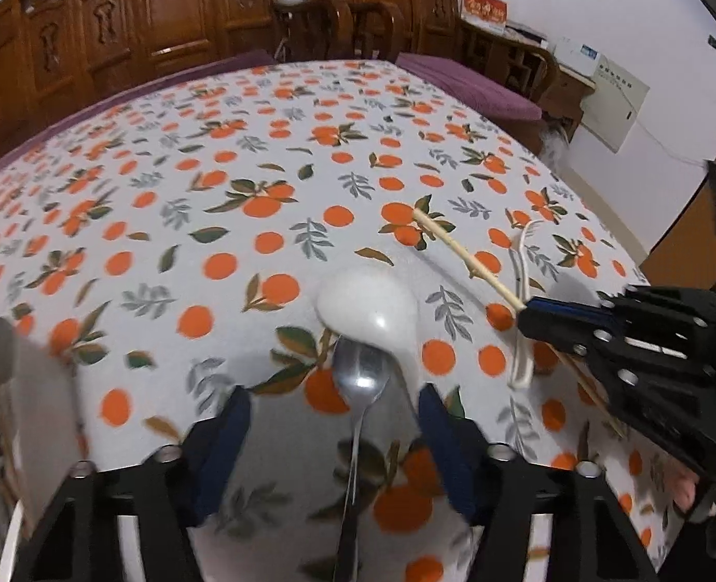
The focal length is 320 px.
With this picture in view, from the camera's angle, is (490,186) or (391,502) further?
(490,186)

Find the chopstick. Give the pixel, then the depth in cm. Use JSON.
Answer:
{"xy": [462, 253], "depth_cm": 17.9}

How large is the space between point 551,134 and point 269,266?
5.363 ft

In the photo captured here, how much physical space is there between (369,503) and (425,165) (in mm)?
268

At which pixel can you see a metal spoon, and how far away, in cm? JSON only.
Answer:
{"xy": [359, 372], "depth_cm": 14.2}

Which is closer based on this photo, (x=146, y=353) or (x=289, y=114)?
(x=146, y=353)

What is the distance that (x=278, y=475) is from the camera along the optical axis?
121mm

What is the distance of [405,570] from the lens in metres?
0.100

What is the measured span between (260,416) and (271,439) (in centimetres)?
1.2

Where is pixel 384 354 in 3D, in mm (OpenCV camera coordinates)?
(13, 30, 150)

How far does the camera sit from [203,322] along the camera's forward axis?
158mm

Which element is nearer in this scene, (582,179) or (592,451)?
(592,451)

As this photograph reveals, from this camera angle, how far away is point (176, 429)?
0.405ft

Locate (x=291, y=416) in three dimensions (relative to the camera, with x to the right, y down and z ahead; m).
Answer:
(-0.030, 0.058, 0.137)

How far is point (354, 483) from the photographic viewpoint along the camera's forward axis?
0.123 metres

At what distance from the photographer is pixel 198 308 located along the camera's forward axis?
16.3 centimetres

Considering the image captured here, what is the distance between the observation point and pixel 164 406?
0.422ft

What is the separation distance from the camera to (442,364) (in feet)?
0.536

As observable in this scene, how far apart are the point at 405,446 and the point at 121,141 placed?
16.28 inches

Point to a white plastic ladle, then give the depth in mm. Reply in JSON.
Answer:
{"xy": [367, 304], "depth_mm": 141}

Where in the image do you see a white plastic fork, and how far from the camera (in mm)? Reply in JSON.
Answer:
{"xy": [523, 289], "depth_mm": 199}
